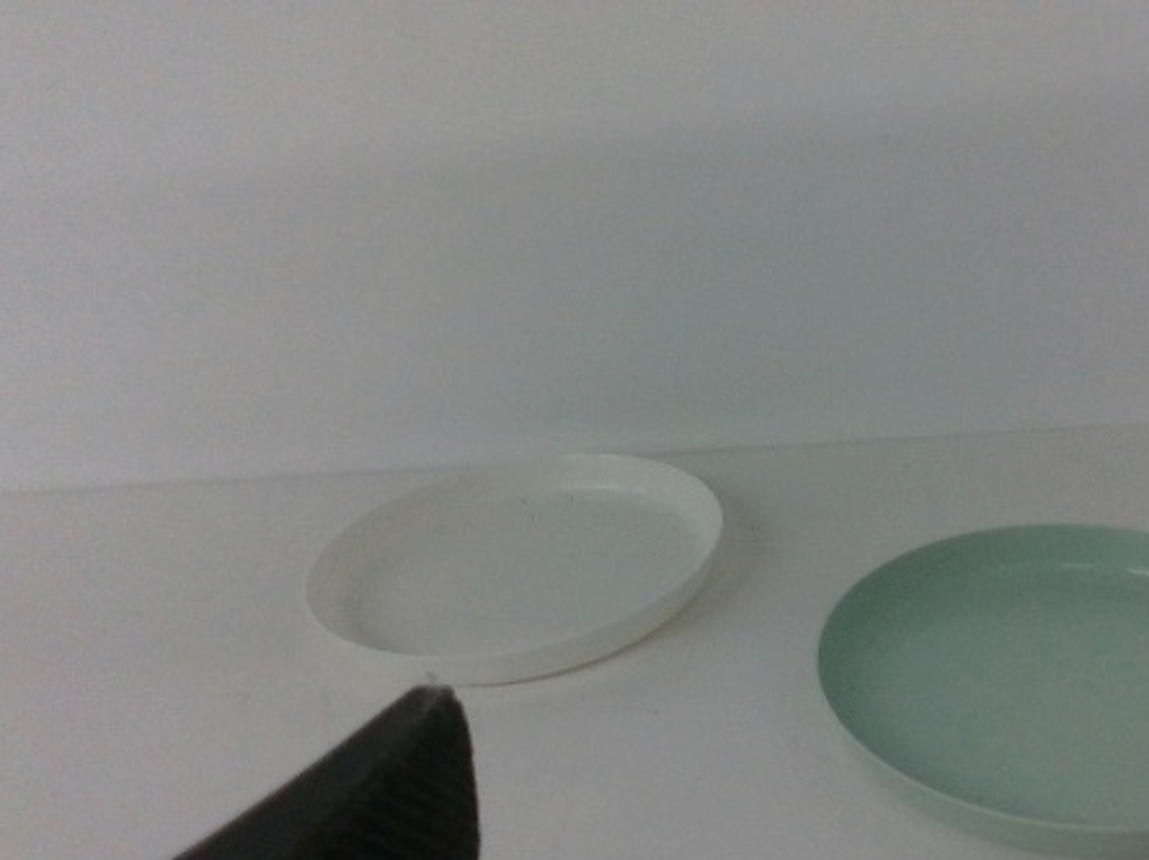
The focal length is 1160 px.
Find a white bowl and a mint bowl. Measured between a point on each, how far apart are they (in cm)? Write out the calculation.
White bowl: pixel (520, 564), depth: about 54.7 cm
Mint bowl: pixel (1088, 672), depth: about 43.1 cm
Difference in the image plane: about 23.4 cm
Depth difference = 54.7 - 43.1 = 11.6 cm
Straight-line distance = sqrt(difference in the image plane^2 + depth difference^2) = sqrt(23.4^2 + 11.6^2) = 26.1 cm
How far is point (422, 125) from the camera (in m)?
0.58
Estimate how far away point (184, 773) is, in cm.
42.4
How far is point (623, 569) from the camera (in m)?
0.53
